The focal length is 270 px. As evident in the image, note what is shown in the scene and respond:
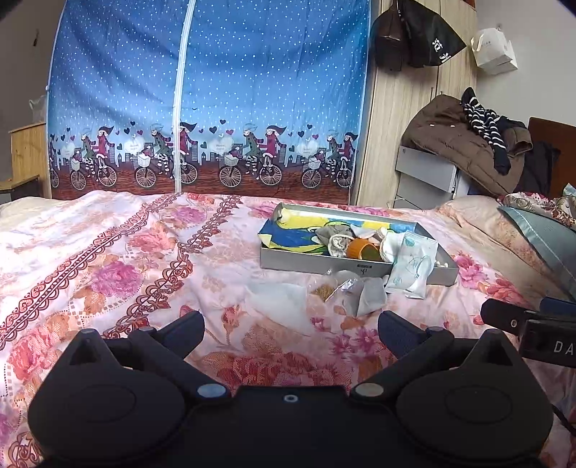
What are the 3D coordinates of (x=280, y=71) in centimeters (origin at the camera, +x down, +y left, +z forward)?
(-72.9, 4.6, 93.7)

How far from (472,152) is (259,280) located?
3.007 feet

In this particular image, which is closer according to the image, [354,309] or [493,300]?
[493,300]

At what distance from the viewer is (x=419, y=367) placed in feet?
0.224

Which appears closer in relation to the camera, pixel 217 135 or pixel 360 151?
pixel 217 135

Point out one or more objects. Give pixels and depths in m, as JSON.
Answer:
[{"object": "floral bedspread", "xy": [107, 259], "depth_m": 0.355}]

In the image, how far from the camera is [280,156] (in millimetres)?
1104

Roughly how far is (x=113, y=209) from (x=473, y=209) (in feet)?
3.598

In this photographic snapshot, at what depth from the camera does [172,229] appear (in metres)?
0.502

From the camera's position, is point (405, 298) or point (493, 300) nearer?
point (493, 300)

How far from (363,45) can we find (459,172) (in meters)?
0.723

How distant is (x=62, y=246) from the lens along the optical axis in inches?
14.56

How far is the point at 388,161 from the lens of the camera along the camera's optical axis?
48.77 inches

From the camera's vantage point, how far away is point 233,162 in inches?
41.74

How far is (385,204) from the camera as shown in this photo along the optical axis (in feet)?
4.389

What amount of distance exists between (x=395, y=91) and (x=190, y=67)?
93.5 centimetres

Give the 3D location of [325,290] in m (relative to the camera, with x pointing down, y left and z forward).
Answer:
(0.061, -0.049, 0.385)

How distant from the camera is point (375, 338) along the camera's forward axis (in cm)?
29.5
